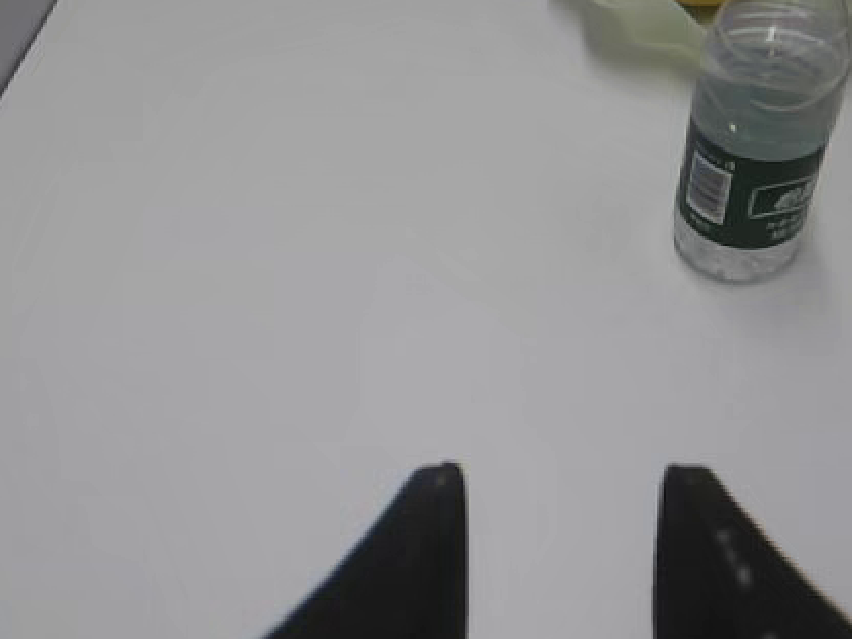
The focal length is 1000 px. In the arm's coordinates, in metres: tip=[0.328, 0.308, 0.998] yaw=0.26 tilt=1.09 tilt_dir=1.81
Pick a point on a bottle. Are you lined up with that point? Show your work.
Bottle: pixel (762, 121)
Going straight down, the gripper lands: below the image
Gap right in the image ≈ 0.088 m
Gap up in the image ≈ 0.249 m
Image right, in the arm's axes = (cos(yaw), sin(yaw)) = (cos(0.26), sin(0.26)) = (0.966, 0.257)
Image up, in the arm's axes = (-sin(yaw), cos(yaw)) = (-0.257, 0.966)
Move = gap right × image right + gap up × image up = 0.088 × (0.966, 0.257) + 0.249 × (-0.257, 0.966) = (0.021, 0.263) m
Goal = tip + move = (0.328, 0.308) + (0.021, 0.263) = (0.349, 0.571) m
Length of the move = √(0.021² + 0.263²) = 0.264 m
Lined up (within 0.02 m)? 0.264 ≥ 0.02, so no
